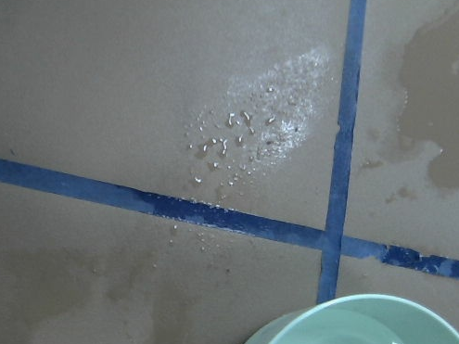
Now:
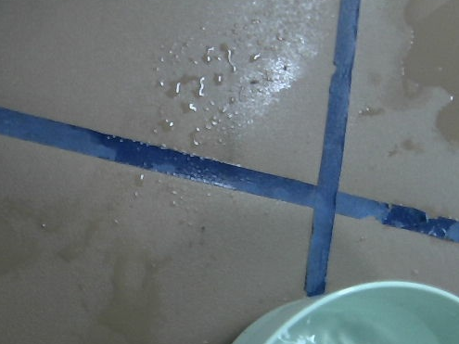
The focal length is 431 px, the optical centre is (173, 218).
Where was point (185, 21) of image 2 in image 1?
[211, 92]
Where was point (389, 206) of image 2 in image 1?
[387, 247]
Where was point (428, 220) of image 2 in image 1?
[422, 258]
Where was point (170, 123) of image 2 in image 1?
[198, 180]
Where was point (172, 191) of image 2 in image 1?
[201, 239]
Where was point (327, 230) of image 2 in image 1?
[334, 269]
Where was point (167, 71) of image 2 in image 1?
[196, 136]
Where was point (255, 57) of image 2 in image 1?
[270, 120]
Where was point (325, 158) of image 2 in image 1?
[331, 206]
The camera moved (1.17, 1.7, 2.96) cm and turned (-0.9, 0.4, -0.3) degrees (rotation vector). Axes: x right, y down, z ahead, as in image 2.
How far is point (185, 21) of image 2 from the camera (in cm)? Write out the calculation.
Same point in image 1: (211, 92)
Lens distortion: small
Corrected for the turn = (211, 92) rotated by (0.9, -0.4, 0.3) degrees = (209, 85)
Disparity in y = 85 - 21 = 64 px
Pixels from centre = 85 - 218 = -133 px
Depth = (focal length · move down - pixels from centre · move ahead) / disparity = (431 · 1.7 - (-133) · 2.96) / 64 = (732.7 - (-393.68)) / 64 = 1126.38 / 64 = 17.6 cm
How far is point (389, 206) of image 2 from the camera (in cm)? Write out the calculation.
Same point in image 1: (387, 247)
Lens distortion: small
Corrected for the turn = (387, 247) rotated by (0.9, -0.4, 0.3) degrees = (383, 241)
Disparity in y = 241 - 206 = 35 px
Pixels from centre = 241 - 218 = 23 px
Depth = (focal length · move down - pixels from centre · move ahead) / disparity = (431 · 1.7 - 23 · 2.96) / 35 = (732.7 - 68.08) / 35 = 664.62 / 35 = 19.0 cm
